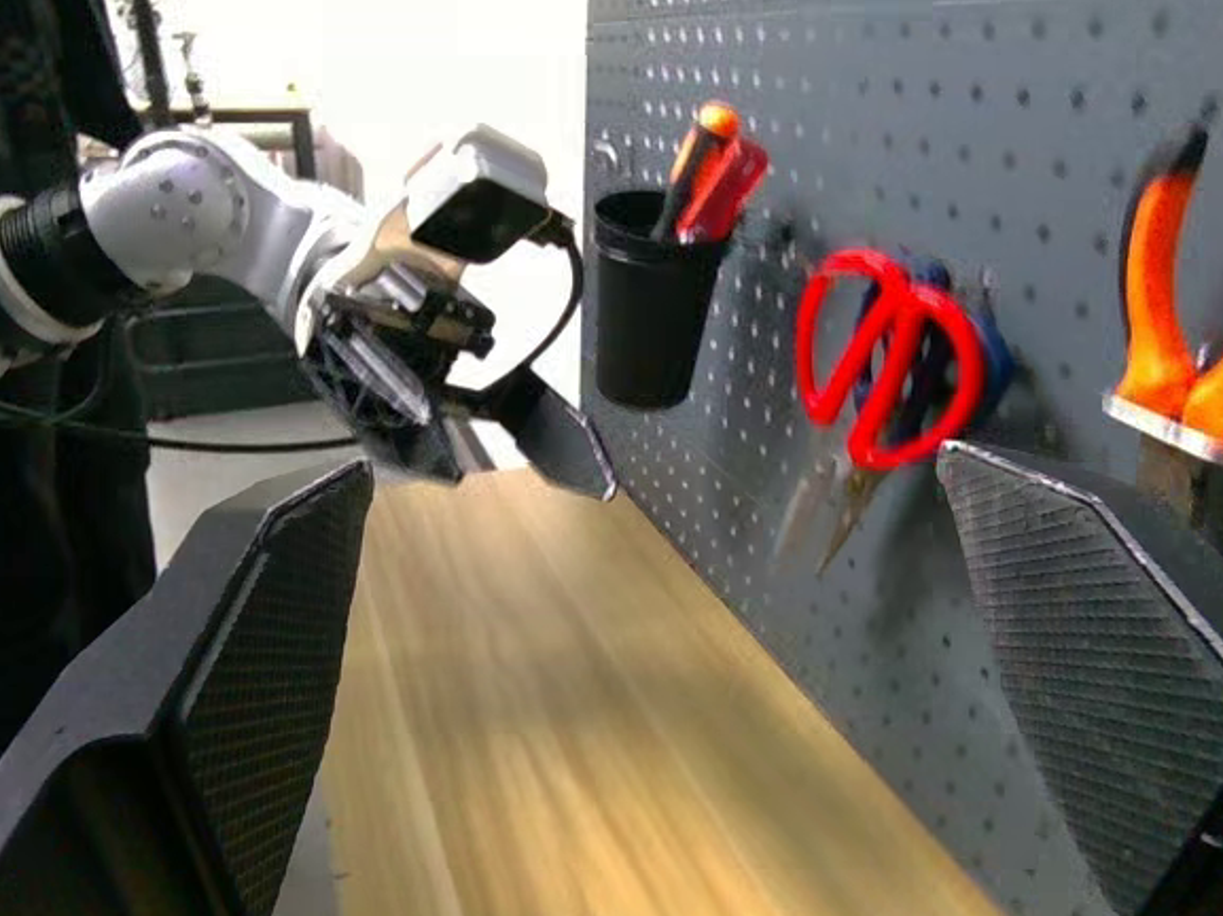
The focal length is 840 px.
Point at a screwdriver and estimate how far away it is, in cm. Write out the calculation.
Position in the image: (713, 130)
Edges: (659, 240), (726, 105)
Apparent size = sqrt((726 - 659)^2 + (240 - 105)^2) = 151 px
Real size: about 7.5 cm
Depth = focal length * real size / apparent size = 840 * 7.5 / 151 = 41.7 cm
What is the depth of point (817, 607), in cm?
49.2
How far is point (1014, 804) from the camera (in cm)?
37.0
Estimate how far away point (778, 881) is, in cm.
40.1
